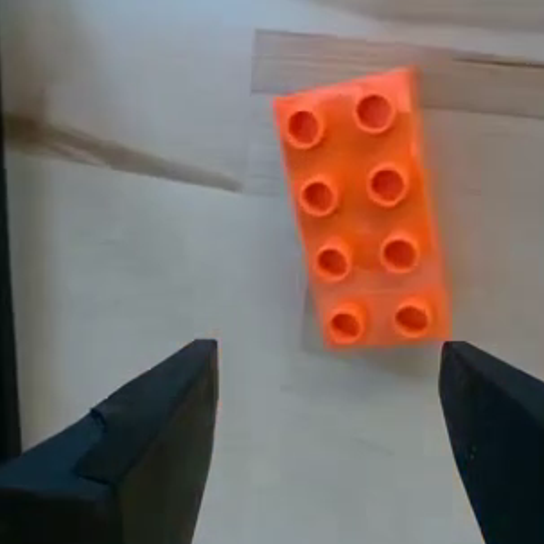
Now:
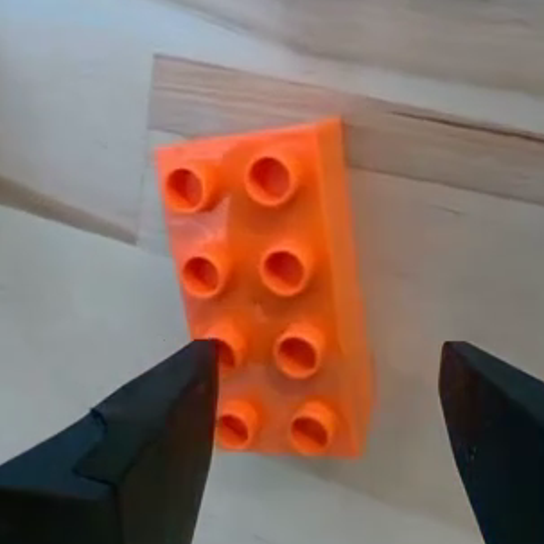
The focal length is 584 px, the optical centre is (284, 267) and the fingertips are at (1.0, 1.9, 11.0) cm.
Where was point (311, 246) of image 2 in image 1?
[408, 164]
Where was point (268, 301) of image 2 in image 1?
[372, 214]
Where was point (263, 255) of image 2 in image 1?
[369, 175]
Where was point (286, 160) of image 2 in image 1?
[387, 96]
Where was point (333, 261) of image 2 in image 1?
[423, 177]
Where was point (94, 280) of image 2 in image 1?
[203, 226]
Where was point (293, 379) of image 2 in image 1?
[398, 275]
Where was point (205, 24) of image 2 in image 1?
[297, 1]
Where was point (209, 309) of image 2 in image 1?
[322, 226]
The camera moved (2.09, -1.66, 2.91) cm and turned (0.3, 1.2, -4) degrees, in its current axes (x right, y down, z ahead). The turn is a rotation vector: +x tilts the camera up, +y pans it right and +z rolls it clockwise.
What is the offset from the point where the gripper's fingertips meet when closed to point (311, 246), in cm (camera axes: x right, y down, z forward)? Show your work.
Match in image 1: (408, 164)
Lens distortion: small
Without the rotation = (408, 164) rotated by (-0.3, -1.2, 4) degrees = (402, 176)
Shift in x = 402 - 311 = 91 px
Pixels from centre = 402 - 284 = 118 px
Depth = (focal length × move right - pixels from centre × move ahead) / shift = (584 × 2.09 - 118 × 2.91) / 91 = (1220.56 - 343.38) / 91 = 877.18 / 91 = 9.6 cm
Right of the camera = (x - centre x) × depth / focal length = (311 - 284) × 9.6 / 584 = 0.4 cm
Down from the camera = (y - centre y) × depth / focal length = (246 - 267) × 9.6 / 584 = -0.3 cm
From the fingertips = (right, down, depth) - fingertips = (0.4, -0.3, 9.6) - (1.0, 1.9, 11.0) = (-0.6, -2.2, -1.4) cm
Between the fingers? no
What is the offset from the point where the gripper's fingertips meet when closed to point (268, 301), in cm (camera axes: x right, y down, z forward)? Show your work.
Match in image 1: (372, 214)
Lens distortion: small
Without the rotation = (372, 214) rotated by (-0.3, -1.2, 4) degrees = (363, 223)
Shift in x = 363 - 268 = 95 px
Pixels from centre = 363 - 284 = 79 px
Depth = (focal length × move right - pixels from centre × move ahead) / shift = (584 × 2.09 - 79 × 2.91) / 95 = (1220.56 - 229.89) / 95 = 990.67 / 95 = 10.4 cm
Right of the camera = (x - centre x) × depth / focal length = (268 - 284) × 10.4 / 584 = -0.3 cm
Down from the camera = (y - centre y) × depth / focal length = (301 - 267) × 10.4 / 584 = 0.6 cm
From the fingertips = (right, down, depth) - fingertips = (-0.3, 0.6, 10.4) - (1.0, 1.9, 11.0) = (-1.3, -1.3, -0.6) cm
Between the fingers? maybe
